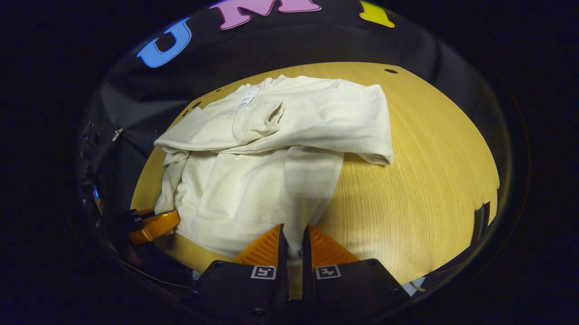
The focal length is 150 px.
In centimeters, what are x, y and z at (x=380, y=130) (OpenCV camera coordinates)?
(11.8, -5.3, 15.7)

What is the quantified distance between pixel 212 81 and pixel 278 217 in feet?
2.454

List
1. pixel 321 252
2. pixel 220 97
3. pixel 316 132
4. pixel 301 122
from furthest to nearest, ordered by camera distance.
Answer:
pixel 220 97
pixel 301 122
pixel 316 132
pixel 321 252

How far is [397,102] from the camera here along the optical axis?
23.1 cm

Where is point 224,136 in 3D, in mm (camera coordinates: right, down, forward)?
(-126, -65, 252)

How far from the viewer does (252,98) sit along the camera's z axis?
35.9 cm

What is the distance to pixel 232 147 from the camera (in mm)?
231

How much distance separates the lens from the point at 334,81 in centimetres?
29.6

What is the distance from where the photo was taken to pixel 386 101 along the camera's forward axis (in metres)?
0.196

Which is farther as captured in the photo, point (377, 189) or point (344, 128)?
point (344, 128)

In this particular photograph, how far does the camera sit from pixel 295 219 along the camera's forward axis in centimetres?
13.6

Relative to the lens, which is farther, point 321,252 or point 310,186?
point 310,186

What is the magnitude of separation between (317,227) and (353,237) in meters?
0.042

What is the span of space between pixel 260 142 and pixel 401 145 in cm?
21.9

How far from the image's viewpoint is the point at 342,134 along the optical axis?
0.166 m

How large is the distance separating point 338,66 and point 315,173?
55.1 cm

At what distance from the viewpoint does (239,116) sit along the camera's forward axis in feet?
0.863
